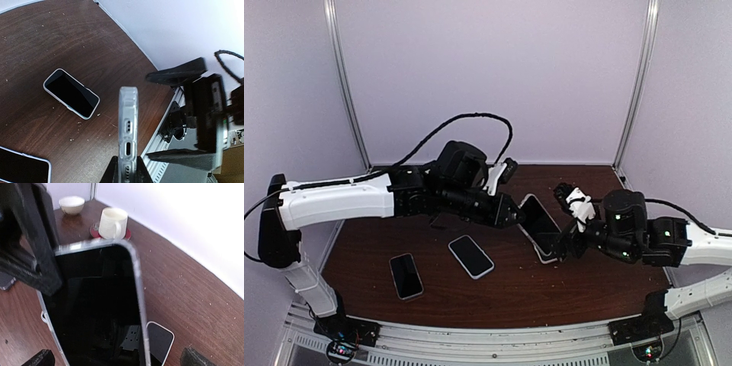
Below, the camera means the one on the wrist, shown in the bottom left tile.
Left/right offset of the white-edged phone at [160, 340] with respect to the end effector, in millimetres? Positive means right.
+101

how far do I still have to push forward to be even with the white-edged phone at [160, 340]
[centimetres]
17.5

